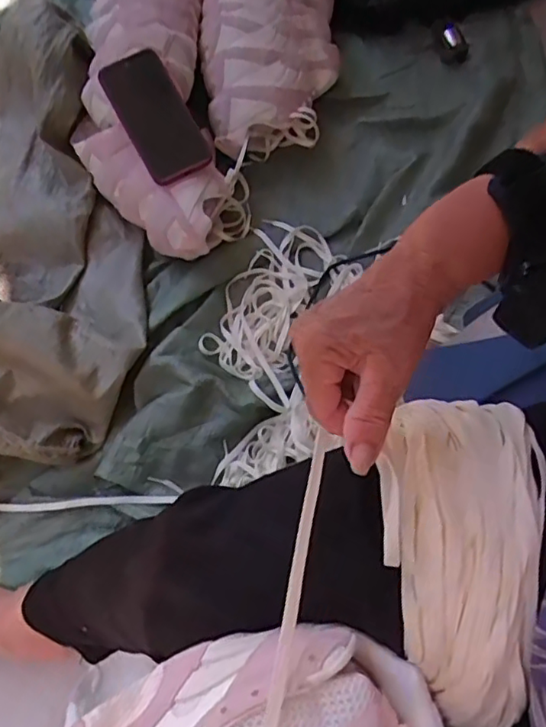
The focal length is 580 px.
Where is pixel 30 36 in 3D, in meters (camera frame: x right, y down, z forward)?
(-0.332, -0.447, 0.783)

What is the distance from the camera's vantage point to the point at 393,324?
0.977ft

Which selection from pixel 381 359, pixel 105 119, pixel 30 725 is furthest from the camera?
pixel 105 119

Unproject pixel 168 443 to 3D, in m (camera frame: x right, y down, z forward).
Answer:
(-0.127, 0.097, 0.710)

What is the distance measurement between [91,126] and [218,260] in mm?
275

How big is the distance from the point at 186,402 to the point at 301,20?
0.576 metres

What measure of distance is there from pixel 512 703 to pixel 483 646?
0.044m

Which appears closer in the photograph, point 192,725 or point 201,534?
point 192,725

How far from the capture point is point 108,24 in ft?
2.539

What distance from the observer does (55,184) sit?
0.793 m

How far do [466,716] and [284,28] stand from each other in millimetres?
798

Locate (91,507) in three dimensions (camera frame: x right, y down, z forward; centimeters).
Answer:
(-21.8, 17.3, 70.7)

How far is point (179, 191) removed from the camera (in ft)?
2.327

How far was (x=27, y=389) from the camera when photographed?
0.675 meters

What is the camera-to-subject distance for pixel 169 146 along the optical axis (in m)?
0.727

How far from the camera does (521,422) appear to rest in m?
0.375

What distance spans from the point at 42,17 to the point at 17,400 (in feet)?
1.744

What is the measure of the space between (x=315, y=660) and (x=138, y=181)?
599mm

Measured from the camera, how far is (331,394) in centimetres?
32.2

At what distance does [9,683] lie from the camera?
671 mm

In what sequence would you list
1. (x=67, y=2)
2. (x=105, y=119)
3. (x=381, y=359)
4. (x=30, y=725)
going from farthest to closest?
1. (x=67, y=2)
2. (x=105, y=119)
3. (x=30, y=725)
4. (x=381, y=359)

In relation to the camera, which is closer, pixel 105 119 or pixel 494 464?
pixel 494 464
